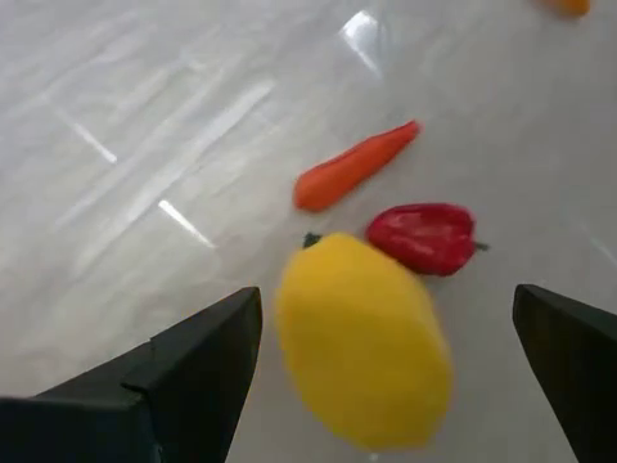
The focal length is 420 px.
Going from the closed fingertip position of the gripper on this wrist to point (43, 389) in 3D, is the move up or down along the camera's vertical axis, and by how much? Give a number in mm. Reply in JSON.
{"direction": "down", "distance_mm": 32}

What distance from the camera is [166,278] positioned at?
0.150 metres

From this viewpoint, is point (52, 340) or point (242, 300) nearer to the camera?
point (242, 300)

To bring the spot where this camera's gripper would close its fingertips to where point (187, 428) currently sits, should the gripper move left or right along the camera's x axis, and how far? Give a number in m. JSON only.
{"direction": "left", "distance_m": 0.041}

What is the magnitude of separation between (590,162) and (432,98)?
0.077 metres

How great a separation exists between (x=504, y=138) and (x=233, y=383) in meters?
0.144

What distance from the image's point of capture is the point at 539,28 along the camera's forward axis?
0.173 meters

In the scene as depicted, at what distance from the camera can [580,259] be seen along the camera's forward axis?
0.551ft

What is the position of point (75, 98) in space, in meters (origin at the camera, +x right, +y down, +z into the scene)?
(-0.080, -0.046, 0.151)

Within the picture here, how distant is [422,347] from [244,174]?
88 mm

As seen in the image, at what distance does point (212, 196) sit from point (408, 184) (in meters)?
0.074

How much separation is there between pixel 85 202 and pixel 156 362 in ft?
0.325

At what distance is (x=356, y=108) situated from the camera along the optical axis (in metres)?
0.162

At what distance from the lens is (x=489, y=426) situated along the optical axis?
0.521 feet

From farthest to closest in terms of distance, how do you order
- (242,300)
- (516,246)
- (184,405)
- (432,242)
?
(516,246) → (432,242) → (242,300) → (184,405)

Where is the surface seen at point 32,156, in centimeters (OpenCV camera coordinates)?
(-9.2, -2.5, 14.8)

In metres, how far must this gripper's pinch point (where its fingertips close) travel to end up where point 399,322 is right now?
0.006

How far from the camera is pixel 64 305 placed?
14.6cm

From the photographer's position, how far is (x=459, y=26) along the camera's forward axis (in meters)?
0.169

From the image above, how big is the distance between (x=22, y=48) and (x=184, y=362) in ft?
0.453

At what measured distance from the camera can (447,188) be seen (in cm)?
16.3

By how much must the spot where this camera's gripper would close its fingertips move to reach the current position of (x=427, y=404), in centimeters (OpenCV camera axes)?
(1.2, 2.7, 0.3)

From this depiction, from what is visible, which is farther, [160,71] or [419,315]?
[160,71]

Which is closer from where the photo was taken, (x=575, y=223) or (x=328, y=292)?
(x=328, y=292)

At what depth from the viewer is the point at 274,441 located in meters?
0.150

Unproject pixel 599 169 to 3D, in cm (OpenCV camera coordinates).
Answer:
(12.8, -2.8, 17.2)

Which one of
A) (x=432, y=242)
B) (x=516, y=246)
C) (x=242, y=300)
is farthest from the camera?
(x=516, y=246)
